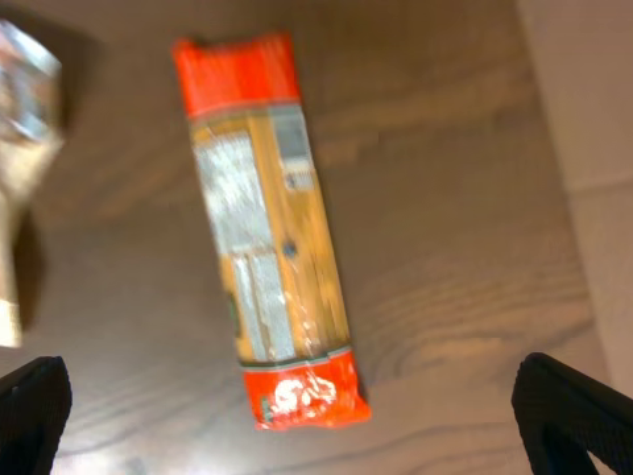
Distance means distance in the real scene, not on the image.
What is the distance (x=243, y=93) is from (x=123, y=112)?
0.309ft

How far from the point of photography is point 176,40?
0.316 m

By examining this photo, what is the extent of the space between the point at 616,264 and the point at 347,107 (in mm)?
272

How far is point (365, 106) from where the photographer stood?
1.128 ft

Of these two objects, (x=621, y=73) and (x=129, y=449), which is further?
(x=621, y=73)

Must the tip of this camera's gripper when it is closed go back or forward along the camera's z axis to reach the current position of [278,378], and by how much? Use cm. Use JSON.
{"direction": "forward", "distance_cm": 19.8}

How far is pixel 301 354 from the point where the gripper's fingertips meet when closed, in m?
0.202

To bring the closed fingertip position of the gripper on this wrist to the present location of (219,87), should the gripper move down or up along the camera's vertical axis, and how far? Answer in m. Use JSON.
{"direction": "up", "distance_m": 0.138}

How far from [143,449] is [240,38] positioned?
31.8 centimetres

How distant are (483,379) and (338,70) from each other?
300 millimetres

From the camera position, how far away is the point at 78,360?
11.78 inches

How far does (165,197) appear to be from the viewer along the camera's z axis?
31.3 centimetres

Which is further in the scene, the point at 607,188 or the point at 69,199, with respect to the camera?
the point at 607,188

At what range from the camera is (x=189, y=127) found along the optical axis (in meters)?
0.317

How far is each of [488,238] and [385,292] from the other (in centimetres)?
9.9

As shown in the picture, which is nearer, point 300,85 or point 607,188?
point 300,85

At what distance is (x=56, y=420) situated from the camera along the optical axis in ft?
0.211

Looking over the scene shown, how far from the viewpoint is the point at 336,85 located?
13.36 inches

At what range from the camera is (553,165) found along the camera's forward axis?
375mm

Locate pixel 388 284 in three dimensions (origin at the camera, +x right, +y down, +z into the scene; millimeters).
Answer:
(57, 37, 345)

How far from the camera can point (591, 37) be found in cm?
38.4

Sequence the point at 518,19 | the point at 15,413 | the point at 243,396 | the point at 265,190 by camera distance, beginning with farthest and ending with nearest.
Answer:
1. the point at 518,19
2. the point at 243,396
3. the point at 265,190
4. the point at 15,413

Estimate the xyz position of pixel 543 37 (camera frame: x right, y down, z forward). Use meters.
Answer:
(0.194, -0.171, 0.375)

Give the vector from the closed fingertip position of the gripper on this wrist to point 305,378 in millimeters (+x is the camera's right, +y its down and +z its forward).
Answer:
(-2, 62, 198)

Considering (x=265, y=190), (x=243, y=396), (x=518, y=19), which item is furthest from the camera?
(x=518, y=19)

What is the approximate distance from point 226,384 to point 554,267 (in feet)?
0.946

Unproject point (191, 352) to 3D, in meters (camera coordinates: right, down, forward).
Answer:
(-0.093, 0.086, 0.315)
